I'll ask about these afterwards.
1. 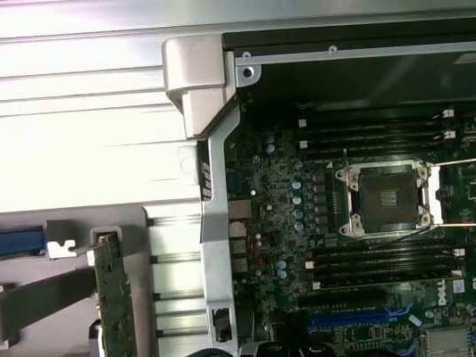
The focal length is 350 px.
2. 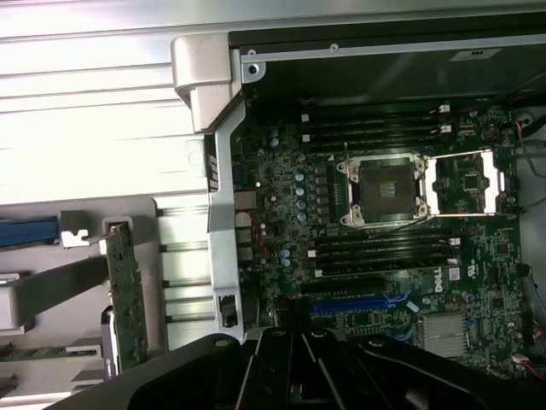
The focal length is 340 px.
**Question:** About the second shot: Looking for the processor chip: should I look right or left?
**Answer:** right

